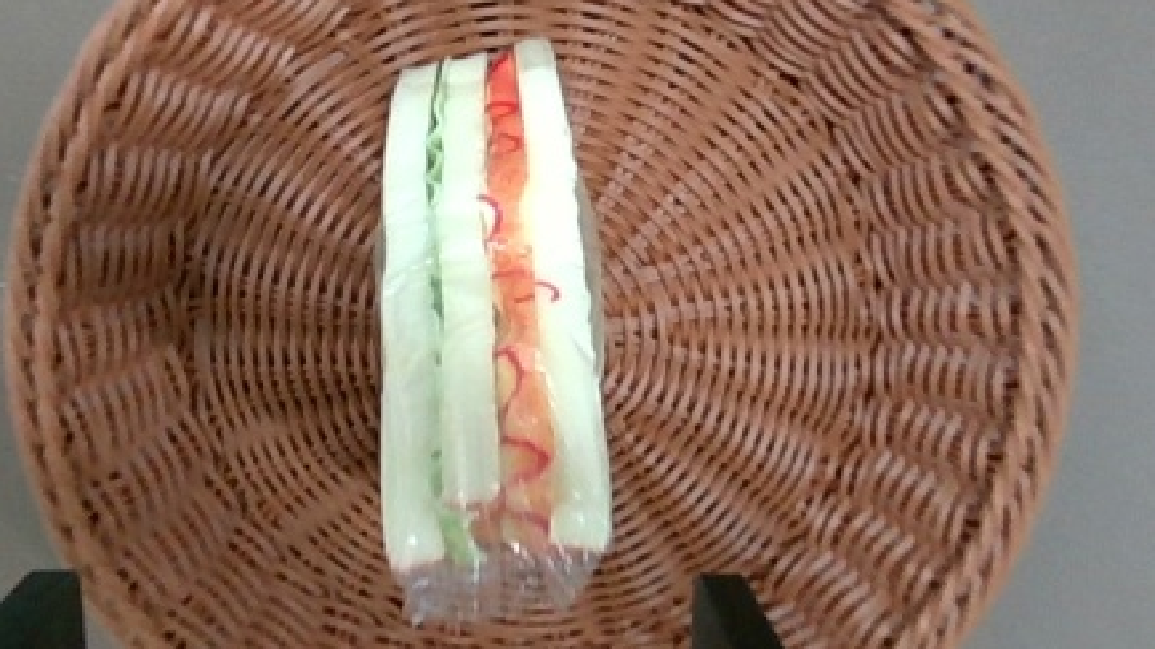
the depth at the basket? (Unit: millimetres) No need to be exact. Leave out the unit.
326
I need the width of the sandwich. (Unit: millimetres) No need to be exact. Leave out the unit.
51
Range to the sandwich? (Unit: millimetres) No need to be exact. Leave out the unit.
236
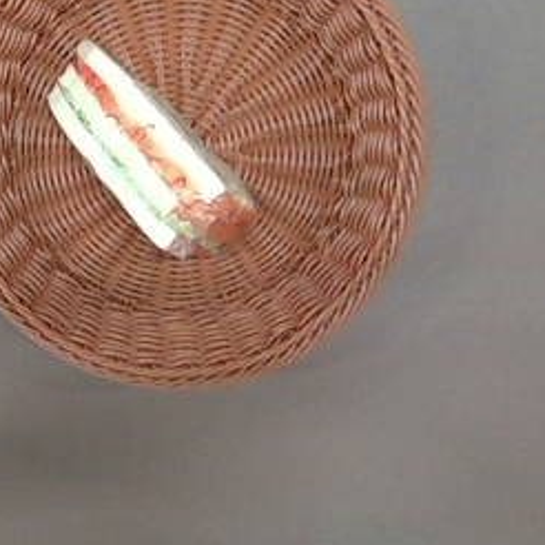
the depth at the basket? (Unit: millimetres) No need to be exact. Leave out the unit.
551
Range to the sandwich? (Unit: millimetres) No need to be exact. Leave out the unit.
466
